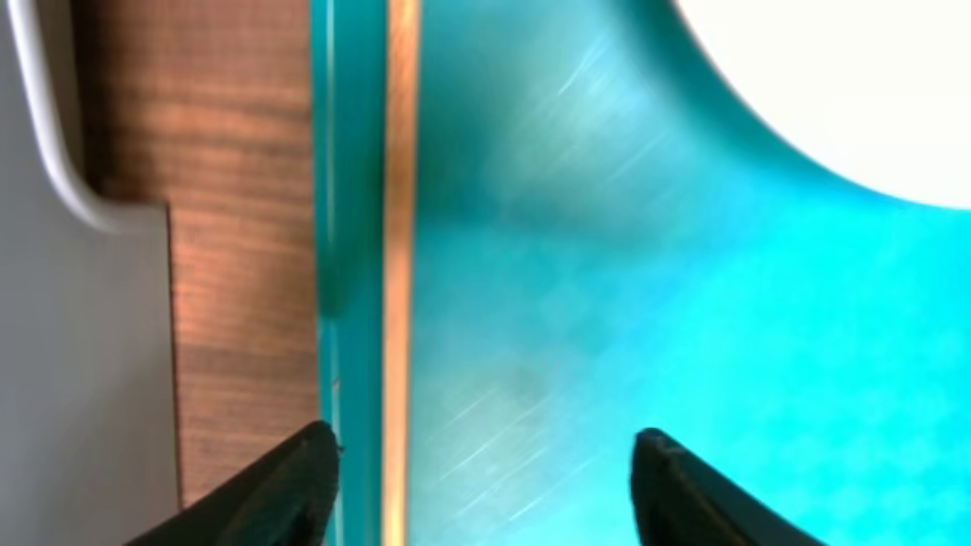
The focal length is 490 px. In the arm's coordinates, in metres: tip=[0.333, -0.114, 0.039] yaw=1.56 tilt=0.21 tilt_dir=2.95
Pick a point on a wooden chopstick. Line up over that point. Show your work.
Wooden chopstick: at (401, 228)
Going straight down, the gripper lands at: (477, 352)
Gap right in the picture ≈ -0.020 m
Gap up in the picture ≈ 0.036 m
Picture right, in the arm's axes = (cos(yaw), sin(yaw)) = (cos(1.56), sin(1.56)) = (0.011, 1.000)
Picture up, in the arm's axes = (-sin(yaw), cos(yaw)) = (-1.000, 0.011)
Move = gap right × picture right + gap up × picture up = -0.020 × (0.011, 1.000) + 0.036 × (-1.000, 0.011) = (-0.036, -0.020) m
Target = tip + move = (0.333, -0.114) + (-0.036, -0.020) = (0.297, -0.134) m
Distance to move = √((-0.036)² + (-0.020)²) = 0.041 m
Lined up before moving (within 0.02 m)? 0.041 ≥ 0.02, so no
